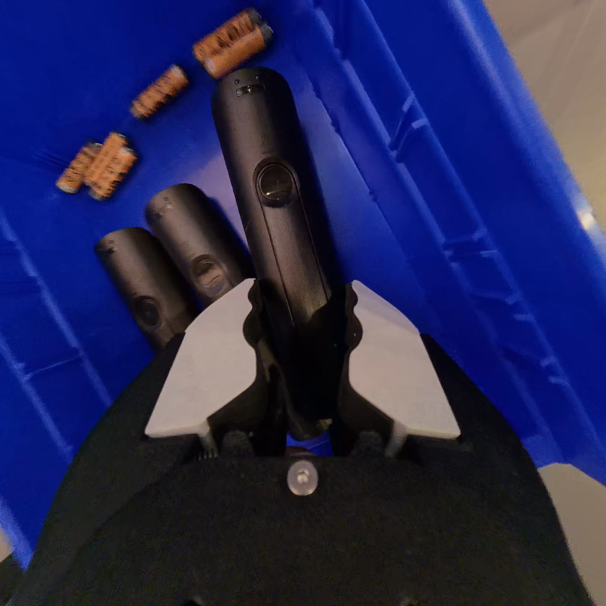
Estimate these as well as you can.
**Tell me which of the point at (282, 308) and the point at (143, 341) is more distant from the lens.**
point at (143, 341)

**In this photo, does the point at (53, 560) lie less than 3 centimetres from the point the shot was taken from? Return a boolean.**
false

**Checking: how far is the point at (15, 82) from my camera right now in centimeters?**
13.1

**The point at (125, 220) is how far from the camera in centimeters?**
18.6

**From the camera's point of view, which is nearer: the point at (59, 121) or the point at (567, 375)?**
point at (567, 375)

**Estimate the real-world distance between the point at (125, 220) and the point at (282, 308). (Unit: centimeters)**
14.7

